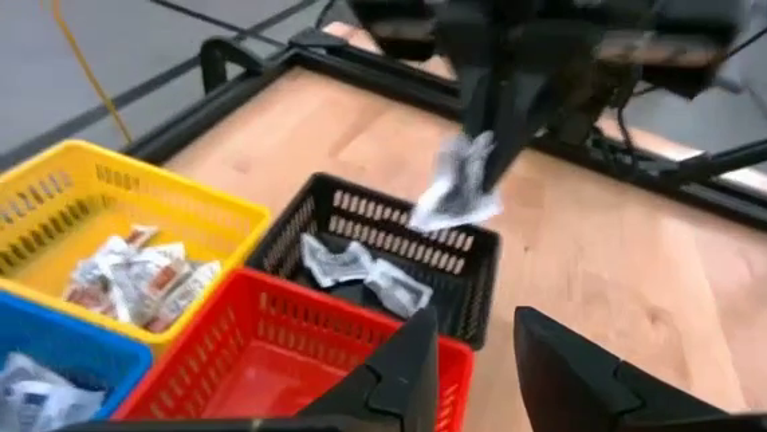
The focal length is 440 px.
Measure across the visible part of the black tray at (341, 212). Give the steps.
Actual size ≈ 15.4 cm
Edges: (280, 216), (491, 293)
Size in pixels = sqrt((491 - 280)^2 + (293 - 216)^2) = 225 px
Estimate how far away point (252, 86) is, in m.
0.48
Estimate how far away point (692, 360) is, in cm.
36.9
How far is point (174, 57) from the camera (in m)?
2.02
